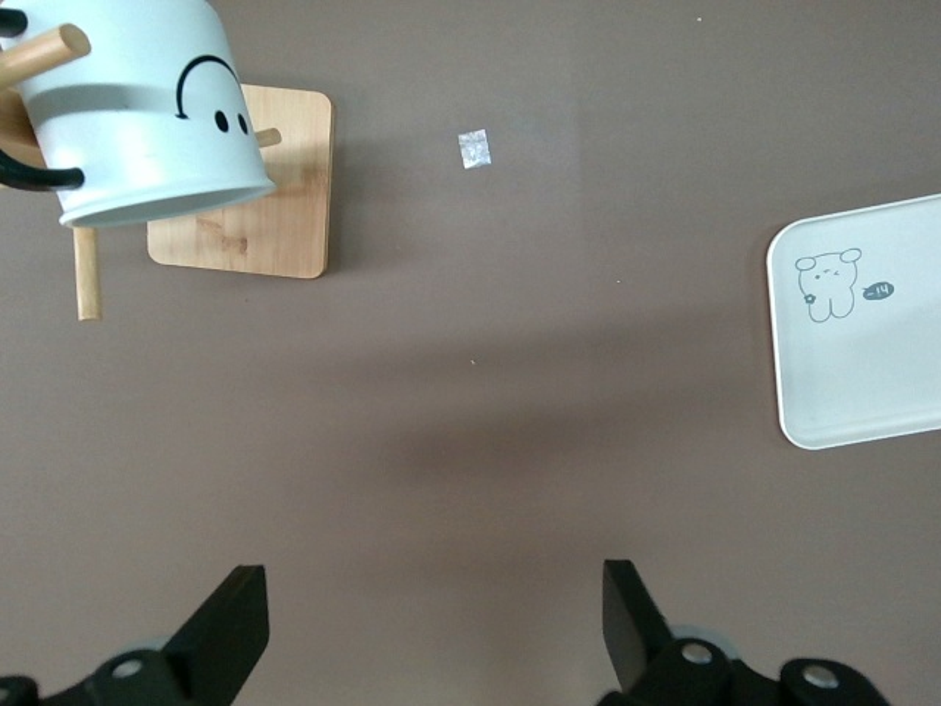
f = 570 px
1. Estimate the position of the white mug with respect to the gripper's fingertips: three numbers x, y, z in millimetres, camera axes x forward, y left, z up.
63, 124, 157
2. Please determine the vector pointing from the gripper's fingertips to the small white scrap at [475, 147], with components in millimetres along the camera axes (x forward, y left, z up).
335, -11, 248
